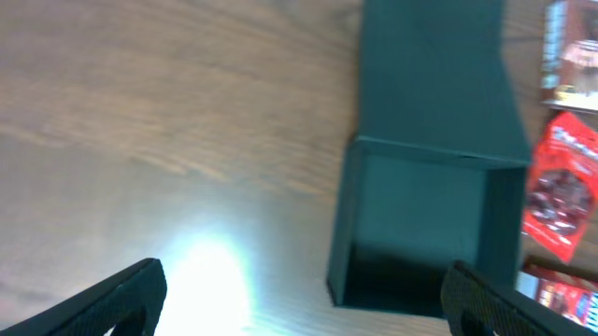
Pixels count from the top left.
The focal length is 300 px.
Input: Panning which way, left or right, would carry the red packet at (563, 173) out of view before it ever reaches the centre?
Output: Left
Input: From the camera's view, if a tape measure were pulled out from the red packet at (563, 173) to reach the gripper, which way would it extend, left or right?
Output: Left
